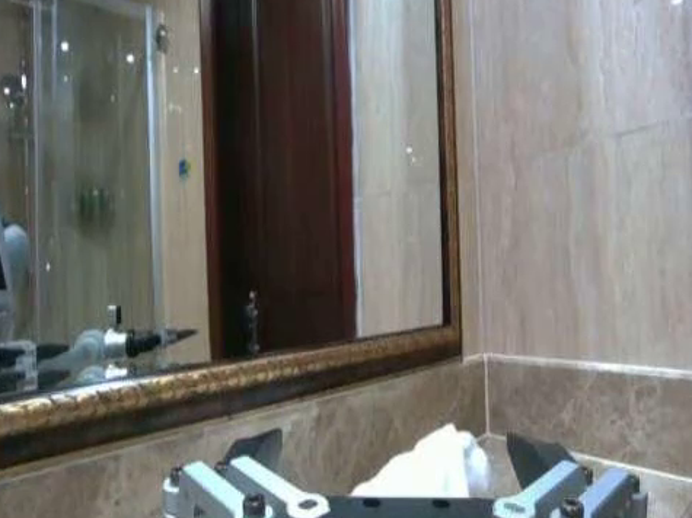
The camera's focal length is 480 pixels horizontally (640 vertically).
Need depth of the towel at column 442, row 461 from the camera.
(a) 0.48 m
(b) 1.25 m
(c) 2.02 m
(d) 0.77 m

(a)

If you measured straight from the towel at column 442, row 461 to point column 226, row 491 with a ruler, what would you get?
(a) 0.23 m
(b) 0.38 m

(b)

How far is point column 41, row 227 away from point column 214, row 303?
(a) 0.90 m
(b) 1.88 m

(a)

